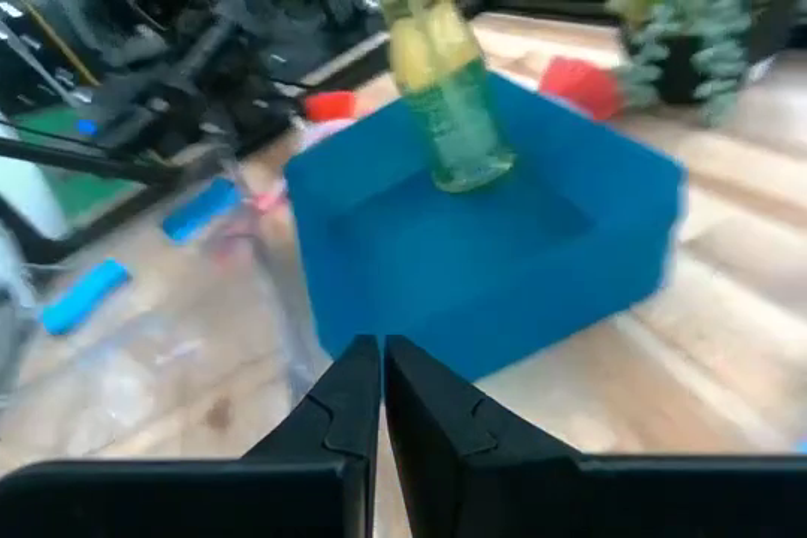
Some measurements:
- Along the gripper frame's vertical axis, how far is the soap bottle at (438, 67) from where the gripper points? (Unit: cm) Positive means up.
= 6.8
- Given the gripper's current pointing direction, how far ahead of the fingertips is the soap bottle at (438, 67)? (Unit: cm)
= 26.2
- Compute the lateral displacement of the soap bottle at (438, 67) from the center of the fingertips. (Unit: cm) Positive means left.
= -5.7
